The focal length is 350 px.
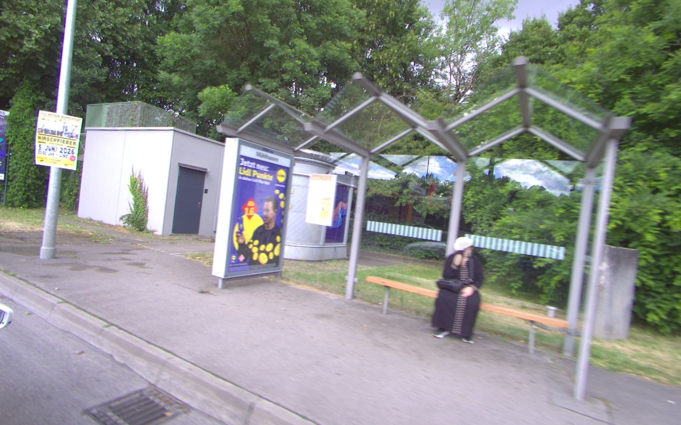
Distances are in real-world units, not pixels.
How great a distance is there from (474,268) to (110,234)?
415 inches

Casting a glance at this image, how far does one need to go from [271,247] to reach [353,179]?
5.51 meters

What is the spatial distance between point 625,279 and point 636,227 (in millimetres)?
1073

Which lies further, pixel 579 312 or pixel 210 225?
pixel 210 225

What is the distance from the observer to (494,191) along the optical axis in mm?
9918

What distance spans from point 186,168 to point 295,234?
204 inches

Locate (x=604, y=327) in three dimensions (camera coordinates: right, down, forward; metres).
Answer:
(4.08, 1.58, 5.44)

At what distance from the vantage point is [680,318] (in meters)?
5.79

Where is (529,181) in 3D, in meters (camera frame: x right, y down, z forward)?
(4.31, -0.89, 8.08)

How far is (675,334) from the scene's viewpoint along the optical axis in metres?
6.19

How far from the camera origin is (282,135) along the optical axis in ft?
45.3

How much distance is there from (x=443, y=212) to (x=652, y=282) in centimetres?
727

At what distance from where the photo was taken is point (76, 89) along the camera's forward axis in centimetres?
1460

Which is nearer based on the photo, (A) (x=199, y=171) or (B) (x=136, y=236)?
(B) (x=136, y=236)

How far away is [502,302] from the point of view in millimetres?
7232

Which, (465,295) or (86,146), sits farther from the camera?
(86,146)

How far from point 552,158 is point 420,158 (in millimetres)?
5527

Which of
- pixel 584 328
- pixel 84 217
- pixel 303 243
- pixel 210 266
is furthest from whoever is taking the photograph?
pixel 84 217

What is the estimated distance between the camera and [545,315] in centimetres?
640

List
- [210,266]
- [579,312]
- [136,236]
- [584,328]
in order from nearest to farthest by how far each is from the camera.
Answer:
[579,312], [584,328], [210,266], [136,236]

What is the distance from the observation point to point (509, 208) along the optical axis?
872 cm

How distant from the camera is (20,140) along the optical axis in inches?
556

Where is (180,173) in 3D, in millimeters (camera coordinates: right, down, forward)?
(-5418, -1591, 11746)
